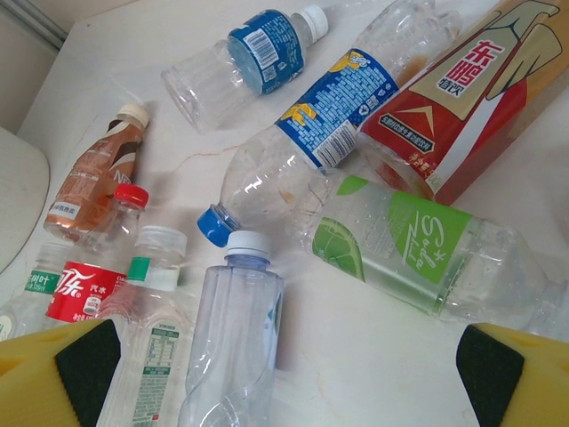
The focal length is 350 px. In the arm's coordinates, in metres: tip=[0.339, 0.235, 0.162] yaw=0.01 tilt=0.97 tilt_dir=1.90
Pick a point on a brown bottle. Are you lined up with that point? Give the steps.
Brown bottle: pixel (82, 205)
Going straight down, the gripper lands at: (386, 359)
Error right in the picture ~ -0.255 m
Error up in the picture ~ 0.134 m
Picture right, in the arm's axes = (cos(yaw), sin(yaw)) = (cos(0.01), sin(0.01)) = (1.000, 0.010)
Picture up, in the arm's axes = (-sin(yaw), cos(yaw)) = (-0.010, 1.000)
Move = error right * picture right + error up * picture up = -0.255 * (1.000, 0.010) + 0.134 * (-0.010, 1.000) = (-0.256, 0.131) m
Target = tip + move = (0.339, 0.235) + (-0.256, 0.131) = (0.083, 0.366) m
Length of the move = sqrt((-0.256)**2 + 0.131**2) = 0.288 m
Lined up (within 0.02 m)? 0.288 >= 0.02, so no
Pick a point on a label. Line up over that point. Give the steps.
Label: pixel (323, 120)
Going straight down, the gripper lands at: (386, 359)
Error right in the picture ~ -0.015 m
Error up in the picture ~ 0.147 m
Picture right, in the arm's axes = (cos(yaw), sin(yaw)) = (cos(0.01), sin(0.01)) = (1.000, 0.010)
Picture up, in the arm's axes = (-sin(yaw), cos(yaw)) = (-0.010, 1.000)
Move = error right * picture right + error up * picture up = -0.015 * (1.000, 0.010) + 0.147 * (-0.010, 1.000) = (-0.016, 0.147) m
Target = tip + move = (0.339, 0.235) + (-0.016, 0.147) = (0.323, 0.382) m
Length of the move = sqrt((-0.016)**2 + 0.147**2) = 0.148 m
Already lined up (within 0.02 m)? 0.148 >= 0.02, so no
